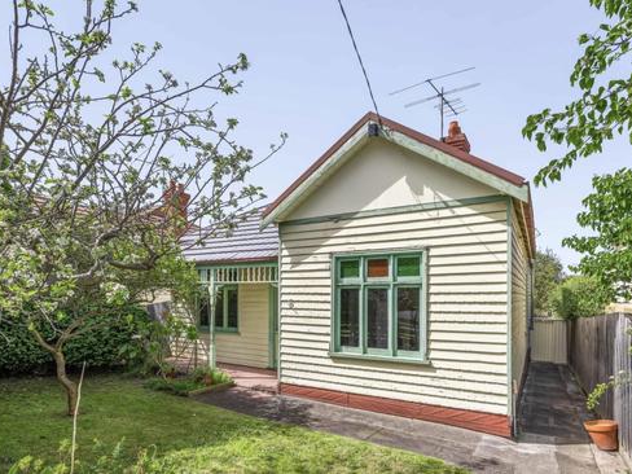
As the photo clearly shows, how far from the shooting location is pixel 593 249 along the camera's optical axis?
882 centimetres

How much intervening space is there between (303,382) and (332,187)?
3995 millimetres

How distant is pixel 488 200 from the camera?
6.20m

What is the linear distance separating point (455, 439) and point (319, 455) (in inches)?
81.0

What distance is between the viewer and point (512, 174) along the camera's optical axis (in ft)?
19.1

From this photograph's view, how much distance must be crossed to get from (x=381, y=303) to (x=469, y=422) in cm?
237

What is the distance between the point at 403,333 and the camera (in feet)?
22.9

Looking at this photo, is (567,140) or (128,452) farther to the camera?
(128,452)

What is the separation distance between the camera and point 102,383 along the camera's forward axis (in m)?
9.50

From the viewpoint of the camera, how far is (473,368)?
6.13 meters

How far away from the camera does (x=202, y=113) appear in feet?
15.6

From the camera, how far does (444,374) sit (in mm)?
6399

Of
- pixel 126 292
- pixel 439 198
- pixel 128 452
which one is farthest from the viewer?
pixel 439 198

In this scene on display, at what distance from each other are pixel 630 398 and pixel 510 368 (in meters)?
1.48

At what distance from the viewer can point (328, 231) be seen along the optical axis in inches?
315

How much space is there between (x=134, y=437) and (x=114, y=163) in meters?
3.98

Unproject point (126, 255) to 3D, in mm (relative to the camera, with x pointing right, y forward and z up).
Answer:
(-2213, 4924, -220)

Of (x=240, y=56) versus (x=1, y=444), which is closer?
(x=240, y=56)

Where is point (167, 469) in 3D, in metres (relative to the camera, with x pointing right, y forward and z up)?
(-1.74, 4.92, -2.75)

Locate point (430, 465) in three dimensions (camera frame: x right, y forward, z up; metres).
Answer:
(1.46, 4.98, -2.89)

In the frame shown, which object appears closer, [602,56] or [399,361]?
[602,56]

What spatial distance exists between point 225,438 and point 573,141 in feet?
19.2

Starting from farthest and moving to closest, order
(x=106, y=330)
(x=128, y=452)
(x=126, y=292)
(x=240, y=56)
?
(x=106, y=330)
(x=128, y=452)
(x=240, y=56)
(x=126, y=292)
